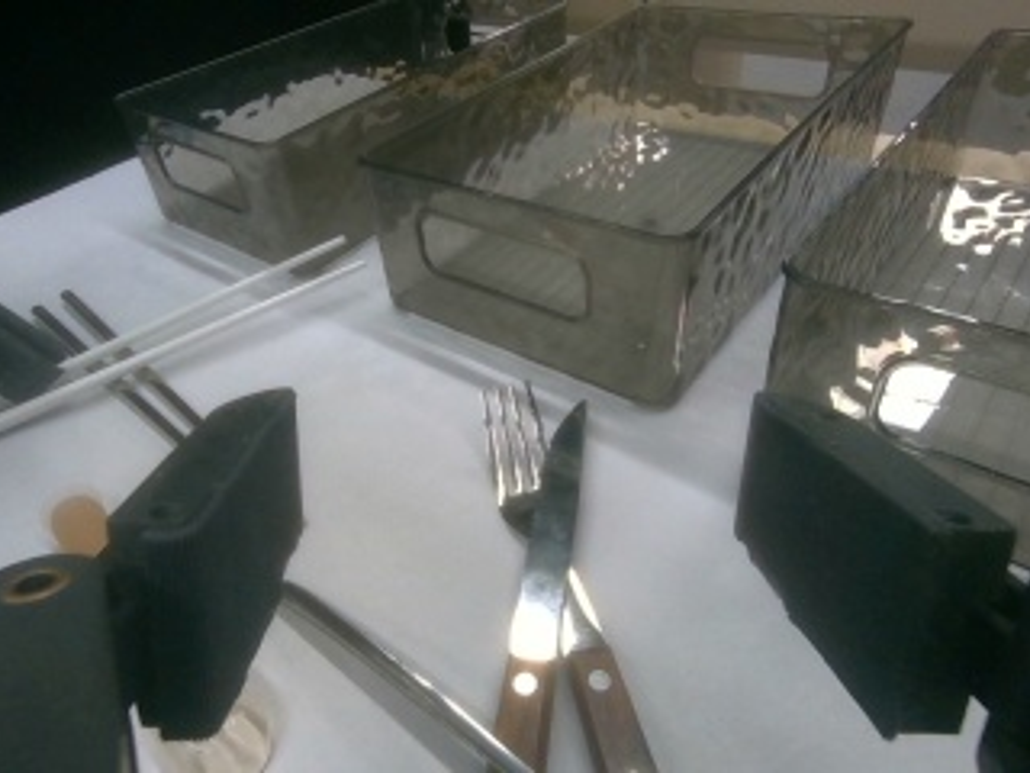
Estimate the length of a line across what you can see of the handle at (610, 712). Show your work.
True size ~ 1.3 cm
Edges: (584, 722), (632, 705)
Size in the image = sqrt((632 - 584)**2 + (722 - 705)**2) = 51 px
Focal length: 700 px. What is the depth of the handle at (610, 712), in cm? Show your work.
Depth = focal length * true size / size in the image = 700 * 1.3 / 51 = 17.8 cm
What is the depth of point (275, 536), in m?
0.087
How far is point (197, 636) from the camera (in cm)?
6.6
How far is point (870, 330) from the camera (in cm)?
19.1
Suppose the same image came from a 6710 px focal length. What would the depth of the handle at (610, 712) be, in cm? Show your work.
Depth = focal length * true size / size in the image = 6710 * 1.3 / 51 = 171.0 cm
